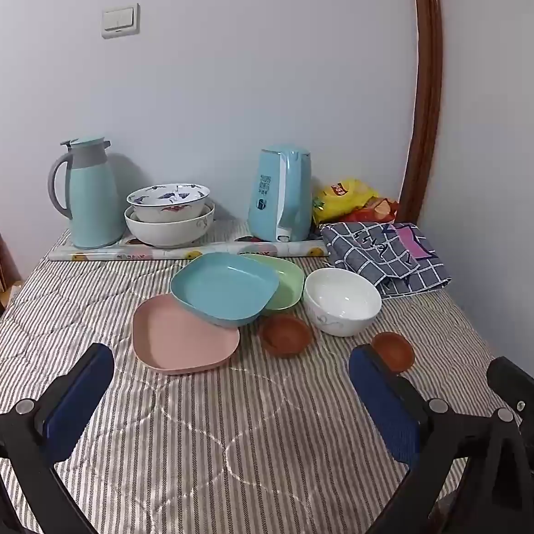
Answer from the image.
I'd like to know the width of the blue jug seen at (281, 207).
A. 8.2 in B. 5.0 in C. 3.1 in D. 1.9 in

B. 5.0 in

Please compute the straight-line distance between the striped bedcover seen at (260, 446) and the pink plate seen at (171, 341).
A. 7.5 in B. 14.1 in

A. 7.5 in

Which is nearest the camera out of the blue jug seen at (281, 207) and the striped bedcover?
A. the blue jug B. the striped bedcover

B. the striped bedcover

